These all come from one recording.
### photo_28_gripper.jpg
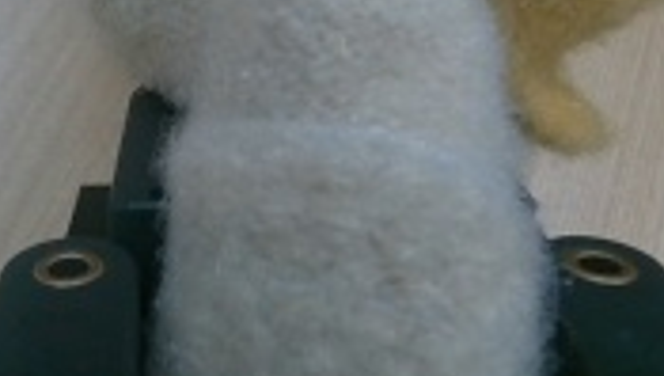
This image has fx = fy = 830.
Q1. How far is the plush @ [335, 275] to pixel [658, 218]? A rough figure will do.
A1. I get 15 centimetres.

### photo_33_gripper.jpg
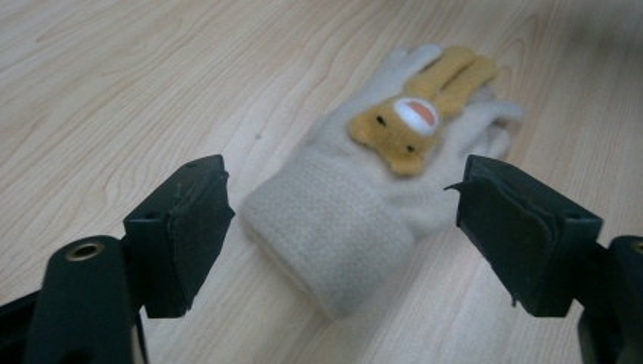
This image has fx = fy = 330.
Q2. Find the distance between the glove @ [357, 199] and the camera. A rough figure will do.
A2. The depth is 15 centimetres.

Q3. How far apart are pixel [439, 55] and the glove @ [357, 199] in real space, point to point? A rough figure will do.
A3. Roughly 13 centimetres.

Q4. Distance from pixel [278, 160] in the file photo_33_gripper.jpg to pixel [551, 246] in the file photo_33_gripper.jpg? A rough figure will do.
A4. Straight line: 16 centimetres.

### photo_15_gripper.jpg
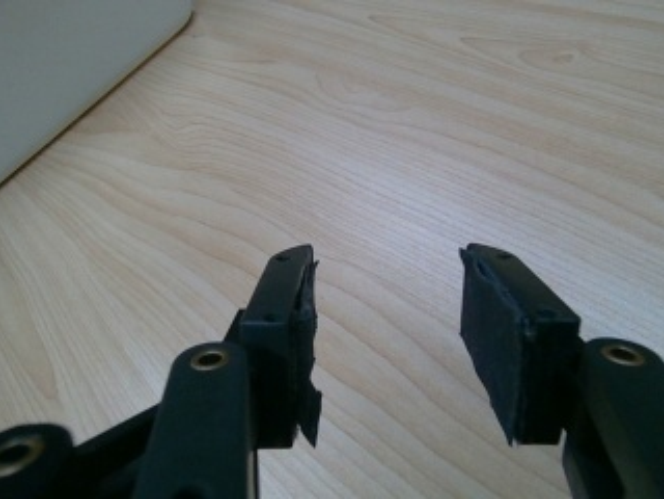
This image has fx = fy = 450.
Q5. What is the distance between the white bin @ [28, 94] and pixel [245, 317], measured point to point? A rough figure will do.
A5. Somewhere around 35 centimetres.

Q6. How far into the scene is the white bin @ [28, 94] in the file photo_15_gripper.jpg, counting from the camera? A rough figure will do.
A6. Around 33 centimetres.

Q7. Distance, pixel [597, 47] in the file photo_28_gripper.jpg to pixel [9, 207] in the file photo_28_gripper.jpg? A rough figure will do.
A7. That's roughly 15 centimetres.

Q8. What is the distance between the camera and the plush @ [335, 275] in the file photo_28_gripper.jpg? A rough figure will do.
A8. The plush @ [335, 275] in the file photo_28_gripper.jpg sits about 7 centimetres away.

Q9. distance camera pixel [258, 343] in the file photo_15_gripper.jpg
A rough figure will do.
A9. Maybe 7 centimetres.

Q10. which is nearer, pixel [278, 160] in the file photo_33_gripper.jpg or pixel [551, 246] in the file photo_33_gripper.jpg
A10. Looks like pixel [551, 246] in the file photo_33_gripper.jpg.

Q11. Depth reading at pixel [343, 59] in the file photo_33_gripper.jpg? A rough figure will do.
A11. Estimated at 25 centimetres.

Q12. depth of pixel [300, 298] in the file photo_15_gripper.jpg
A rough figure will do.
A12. Approximately 9 centimetres.

